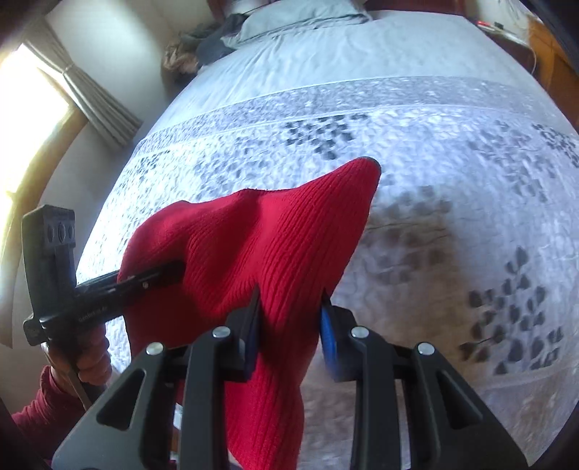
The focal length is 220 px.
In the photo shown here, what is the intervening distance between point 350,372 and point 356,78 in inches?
25.27

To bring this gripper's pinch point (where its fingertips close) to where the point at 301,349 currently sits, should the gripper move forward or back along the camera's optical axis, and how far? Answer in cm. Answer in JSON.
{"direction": "back", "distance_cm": 3.1}

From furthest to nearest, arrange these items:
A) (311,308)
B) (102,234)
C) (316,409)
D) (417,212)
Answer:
(102,234), (417,212), (316,409), (311,308)

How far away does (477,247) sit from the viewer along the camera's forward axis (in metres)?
0.205

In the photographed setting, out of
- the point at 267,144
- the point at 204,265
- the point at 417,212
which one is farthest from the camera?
the point at 267,144

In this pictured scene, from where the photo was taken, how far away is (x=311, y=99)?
0.490 m

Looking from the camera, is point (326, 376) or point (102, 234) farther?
point (102, 234)

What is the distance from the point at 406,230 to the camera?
260mm

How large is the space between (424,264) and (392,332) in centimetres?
8.9

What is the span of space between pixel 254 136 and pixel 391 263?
1.406 feet

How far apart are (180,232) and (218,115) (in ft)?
1.973

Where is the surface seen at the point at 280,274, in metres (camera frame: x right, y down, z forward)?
(-0.005, 0.018, 0.106)

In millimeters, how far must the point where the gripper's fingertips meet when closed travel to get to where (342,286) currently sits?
151

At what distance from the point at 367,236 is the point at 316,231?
18.4 cm

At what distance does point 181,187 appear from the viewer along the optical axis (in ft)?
1.663

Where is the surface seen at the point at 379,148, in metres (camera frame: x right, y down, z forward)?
(0.156, -0.156, 0.345)

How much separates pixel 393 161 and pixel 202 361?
36.6 centimetres

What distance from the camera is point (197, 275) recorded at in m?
0.163

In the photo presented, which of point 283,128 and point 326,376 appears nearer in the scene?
point 326,376

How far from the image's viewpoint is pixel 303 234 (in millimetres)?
116

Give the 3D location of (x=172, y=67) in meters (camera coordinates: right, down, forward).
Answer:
(-0.964, -1.394, 1.214)

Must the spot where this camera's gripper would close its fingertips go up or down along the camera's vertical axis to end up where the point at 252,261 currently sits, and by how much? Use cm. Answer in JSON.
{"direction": "up", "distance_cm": 2.2}

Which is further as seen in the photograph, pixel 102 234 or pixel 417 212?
pixel 102 234

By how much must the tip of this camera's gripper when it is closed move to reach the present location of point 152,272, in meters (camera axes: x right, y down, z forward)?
(-0.121, -0.006, 0.037)

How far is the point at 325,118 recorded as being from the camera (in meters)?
0.438

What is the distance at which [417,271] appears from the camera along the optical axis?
9.08 inches

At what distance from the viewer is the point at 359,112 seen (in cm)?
40.5
